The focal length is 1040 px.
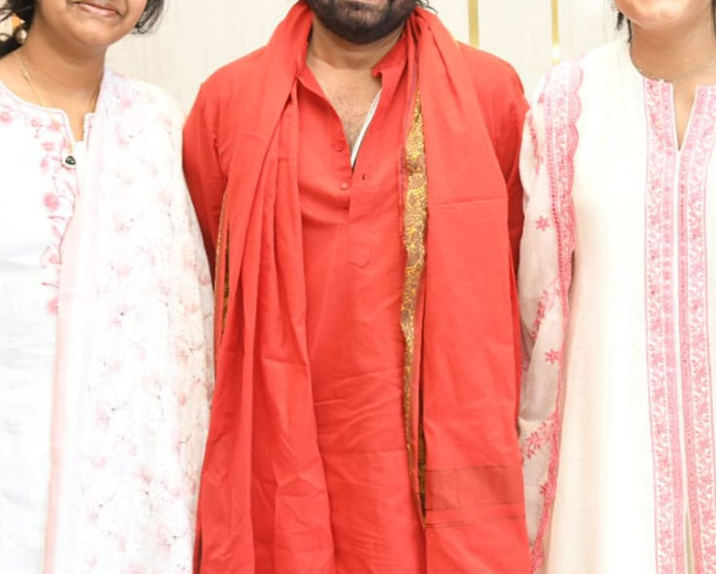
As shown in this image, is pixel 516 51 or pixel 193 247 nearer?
pixel 193 247

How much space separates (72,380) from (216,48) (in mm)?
1264

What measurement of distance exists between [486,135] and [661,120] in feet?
1.06

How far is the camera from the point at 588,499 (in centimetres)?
183

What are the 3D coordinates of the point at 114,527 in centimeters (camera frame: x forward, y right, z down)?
(187, -43, 43)

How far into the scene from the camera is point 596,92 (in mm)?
1875

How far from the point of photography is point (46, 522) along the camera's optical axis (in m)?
1.83

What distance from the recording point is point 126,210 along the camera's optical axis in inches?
74.5

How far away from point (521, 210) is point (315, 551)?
2.51ft

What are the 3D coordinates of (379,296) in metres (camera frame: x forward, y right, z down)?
(1.92, 0.04, 0.02)

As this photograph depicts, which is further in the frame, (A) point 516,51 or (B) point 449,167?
(A) point 516,51

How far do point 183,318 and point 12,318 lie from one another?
0.99ft

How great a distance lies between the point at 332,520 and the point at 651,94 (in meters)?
0.98

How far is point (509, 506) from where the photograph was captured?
74.7 inches

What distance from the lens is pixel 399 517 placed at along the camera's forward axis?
192 cm

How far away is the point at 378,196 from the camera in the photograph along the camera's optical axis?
192 centimetres

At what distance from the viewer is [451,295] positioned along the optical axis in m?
1.88

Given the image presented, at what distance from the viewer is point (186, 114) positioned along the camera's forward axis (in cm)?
218

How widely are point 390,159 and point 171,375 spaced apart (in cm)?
57

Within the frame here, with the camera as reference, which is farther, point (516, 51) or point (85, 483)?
point (516, 51)

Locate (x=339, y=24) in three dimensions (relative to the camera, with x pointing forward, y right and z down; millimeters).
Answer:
(1977, -36, -504)
